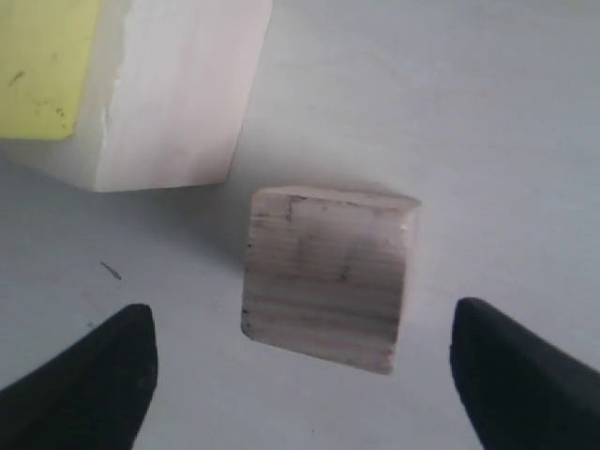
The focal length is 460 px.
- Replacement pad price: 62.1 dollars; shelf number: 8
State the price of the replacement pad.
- The replacement pad costs 62.1 dollars.
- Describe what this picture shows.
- A close-up from a gripper camera shows a small, grainy wooden block on a pale surface between two dark fingers, with a white and yellow block at the upper left.
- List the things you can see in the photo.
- A small wooden block, part of a white block with a yellow face, and two dark gripper fingers are in view.
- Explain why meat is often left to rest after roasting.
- Resting lets the juices settle back through the meat, so less is lost when it is sliced.
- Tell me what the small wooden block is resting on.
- The small wooden block is resting on a pale, flat surface.
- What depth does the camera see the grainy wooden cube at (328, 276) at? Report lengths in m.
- Approximately 0.142 metres
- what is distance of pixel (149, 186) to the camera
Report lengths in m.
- Approximately 0.155 metres
